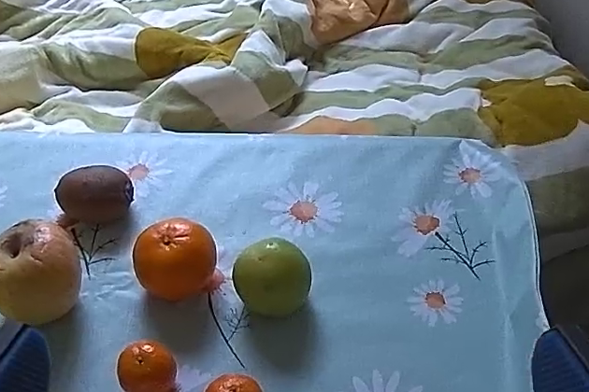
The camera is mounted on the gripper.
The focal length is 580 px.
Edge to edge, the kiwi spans 2 inches.
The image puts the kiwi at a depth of 17 inches.
